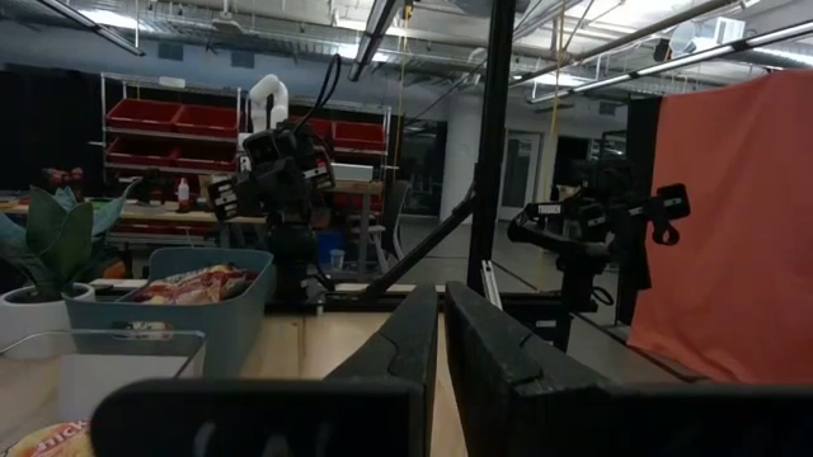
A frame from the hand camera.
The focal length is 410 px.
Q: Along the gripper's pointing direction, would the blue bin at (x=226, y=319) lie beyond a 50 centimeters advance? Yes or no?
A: no
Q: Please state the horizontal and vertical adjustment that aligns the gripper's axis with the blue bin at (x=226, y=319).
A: left: 21.2 centimeters, down: 18.8 centimeters
